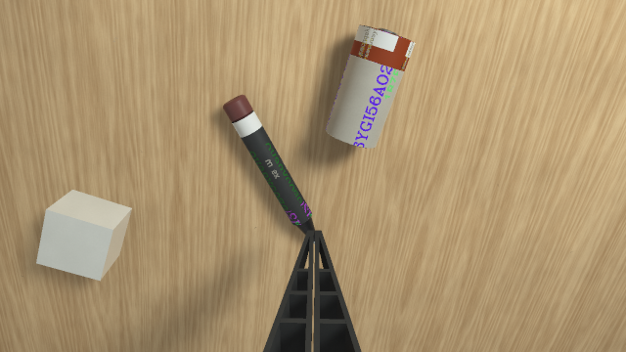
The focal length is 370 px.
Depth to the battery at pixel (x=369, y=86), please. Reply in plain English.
That's 0.161 metres.
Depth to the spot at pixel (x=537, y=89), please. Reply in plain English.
That's 0.192 metres.
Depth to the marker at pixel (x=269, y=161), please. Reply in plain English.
That's 0.185 metres.
